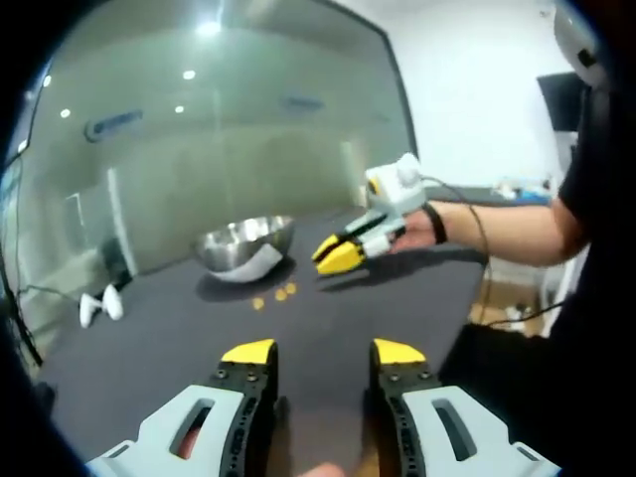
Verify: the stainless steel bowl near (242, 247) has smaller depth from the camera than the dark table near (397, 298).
No
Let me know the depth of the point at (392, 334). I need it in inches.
7.5 in
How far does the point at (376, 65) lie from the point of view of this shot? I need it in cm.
107.7 cm
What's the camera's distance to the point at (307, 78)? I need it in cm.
79.1 cm
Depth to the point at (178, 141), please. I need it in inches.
20.6 in
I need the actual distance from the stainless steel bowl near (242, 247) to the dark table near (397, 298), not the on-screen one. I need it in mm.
221 mm
